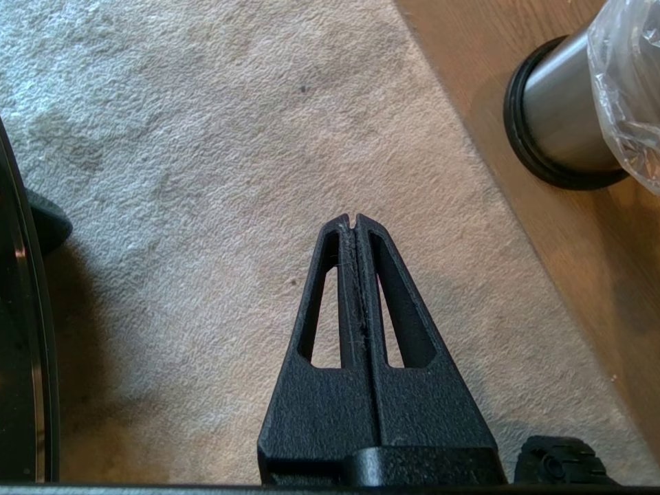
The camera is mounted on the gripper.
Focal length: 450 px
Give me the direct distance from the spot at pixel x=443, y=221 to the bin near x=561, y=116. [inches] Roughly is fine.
8
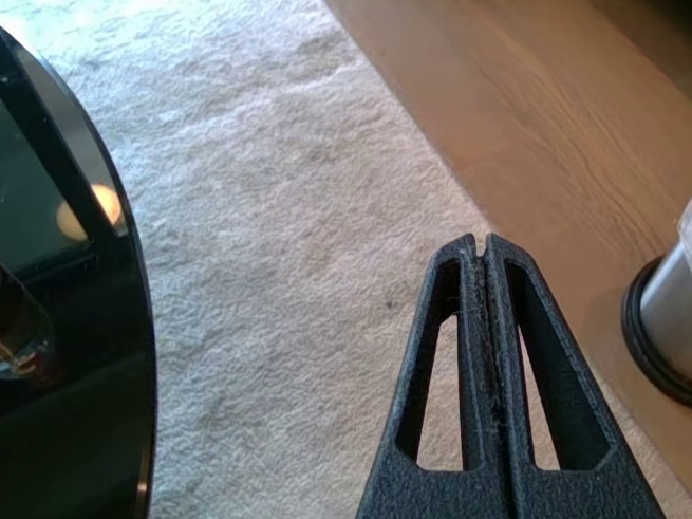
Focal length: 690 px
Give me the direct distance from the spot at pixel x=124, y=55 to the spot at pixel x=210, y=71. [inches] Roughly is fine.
6
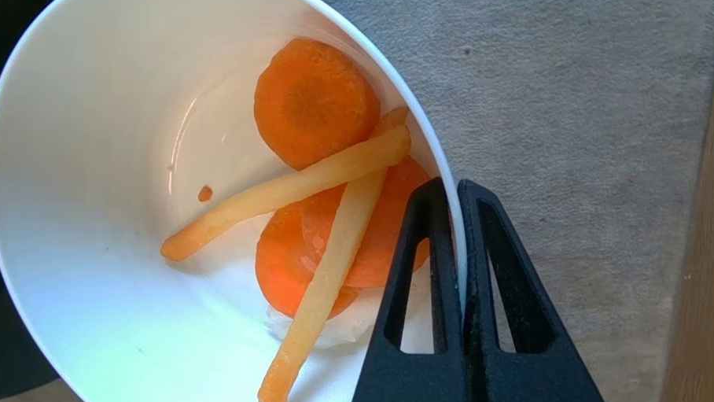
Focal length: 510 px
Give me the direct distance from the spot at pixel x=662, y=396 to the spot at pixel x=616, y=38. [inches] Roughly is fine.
24
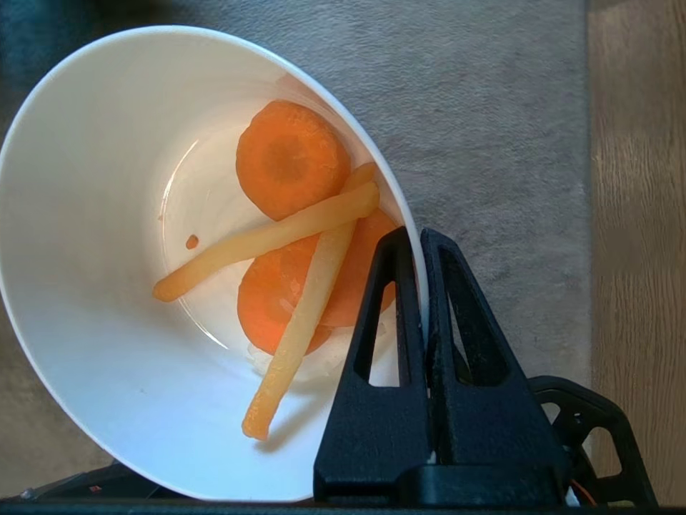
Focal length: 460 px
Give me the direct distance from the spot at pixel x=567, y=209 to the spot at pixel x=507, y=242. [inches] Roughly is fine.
4
